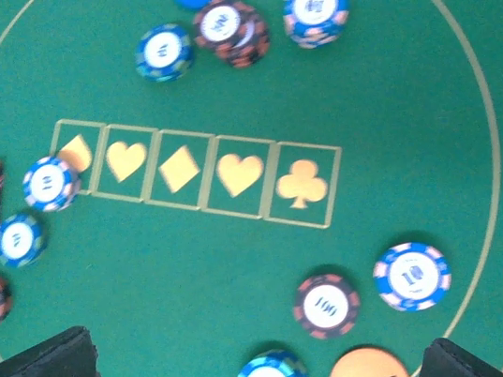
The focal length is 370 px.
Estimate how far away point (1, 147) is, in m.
0.30
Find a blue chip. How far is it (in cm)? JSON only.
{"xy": [411, 274], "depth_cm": 21.9}
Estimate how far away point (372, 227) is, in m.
0.24
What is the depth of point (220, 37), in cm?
25.8
